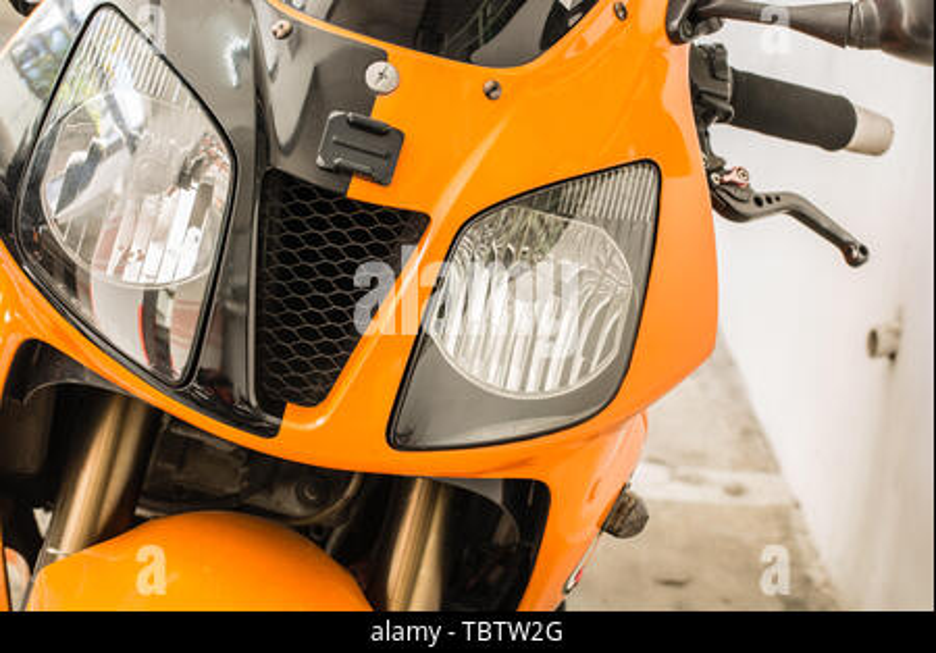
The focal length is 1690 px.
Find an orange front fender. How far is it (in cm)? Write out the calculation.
Position in the image: (200, 570)
Endpoints: (38, 579), (346, 570)
Size in pixels = √((346 - 38)² + (579 - 570)²) = 308 px
True size ≈ 21.6 cm
Distance = focal length · true size / size in pixels = 1690 · 21.6 / 308 = 118.5 cm
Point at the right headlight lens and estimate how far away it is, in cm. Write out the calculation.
Position in the image: (533, 315)
Endpoints: (425, 448), (654, 165)
Size in pixels = √((654 - 425)² + (448 - 165)²) = 364 px
True size ≈ 25.3 cm
Distance = focal length · true size / size in pixels = 1690 · 25.3 / 364 = 117.5 cm
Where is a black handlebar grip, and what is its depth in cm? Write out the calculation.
Position in the image: (793, 111)
Endpoints: (733, 94), (855, 129)
Size in pixels = √((855 - 733)² + (129 - 94)²) = 127 px
True size ≈ 10.9 cm
Distance = focal length · true size / size in pixels = 1690 · 10.9 / 127 = 145.0 cm
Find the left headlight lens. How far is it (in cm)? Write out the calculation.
Position in the image: (127, 196)
Endpoints: (107, 9), (157, 375)
Size in pixels = √((157 - 107)² + (375 - 9)²) = 369 px
True size ≈ 25.5 cm
Distance = focal length · true size / size in pixels = 1690 · 25.5 / 369 = 116.8 cm
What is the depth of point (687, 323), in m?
1.248
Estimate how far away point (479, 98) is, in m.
1.166
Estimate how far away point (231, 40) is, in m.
1.172
